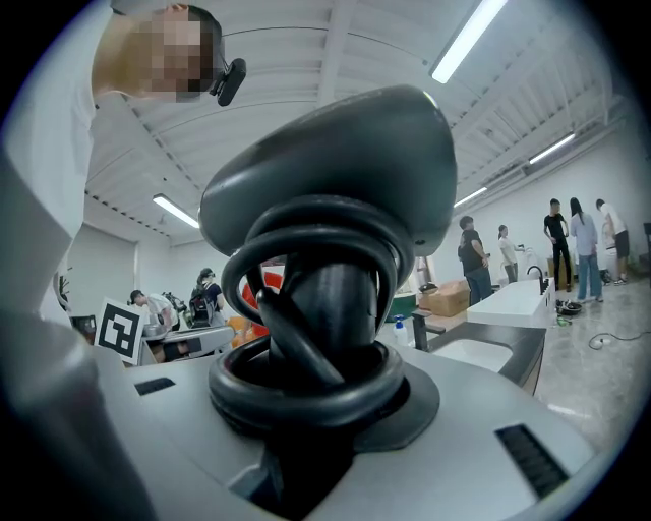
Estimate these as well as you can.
1. Calculate the distance from point (386, 273) to point (205, 264). Report lengths in cm. Round it.
roughly 426 cm
2. Let me know the depth of point (335, 169). Report lengths in cm. Round it.
7 cm.
3. Report the depth value at point (205, 264). Report lengths in cm. Round it.
Depth: 318 cm.
4. When you look at this picture and think about how far things are from the camera, which would you say is nearer, point (339, 331) or point (209, 255)?
Pretty sure it's point (339, 331).
5. What distance is point (227, 150) from the camera at? Report lengths in cm. Round it.
144 cm or so.
6. i need the depth for point (317, 172)
Report lengths in cm. Round it.
It's 7 cm away.
7. Does the gap between the lens and point (386, 273) exceed 4 cm? Yes or no?
yes
